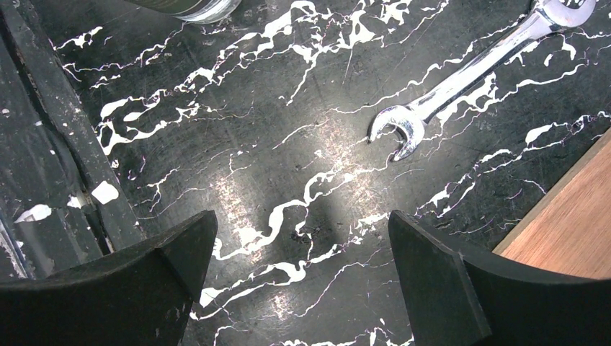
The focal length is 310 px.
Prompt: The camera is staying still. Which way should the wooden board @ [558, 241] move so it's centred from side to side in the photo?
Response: left

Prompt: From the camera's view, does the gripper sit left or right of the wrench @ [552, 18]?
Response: left

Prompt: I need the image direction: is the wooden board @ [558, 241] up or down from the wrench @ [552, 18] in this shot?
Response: down

